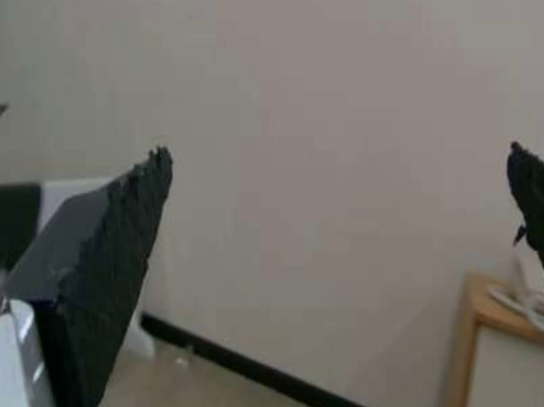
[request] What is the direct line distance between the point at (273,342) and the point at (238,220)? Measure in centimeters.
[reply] From the point at (273,342) to the point at (238,220) it is 29.7cm.
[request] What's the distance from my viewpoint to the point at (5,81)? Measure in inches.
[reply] The estimated depth of the point at (5,81) from the camera is 66.7in.
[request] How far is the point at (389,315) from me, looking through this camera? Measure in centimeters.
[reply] From where the picture was taken, the point at (389,315) is about 119.9cm away.
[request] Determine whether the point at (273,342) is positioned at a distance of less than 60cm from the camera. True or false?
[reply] false
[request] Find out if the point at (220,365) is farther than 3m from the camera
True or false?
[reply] false
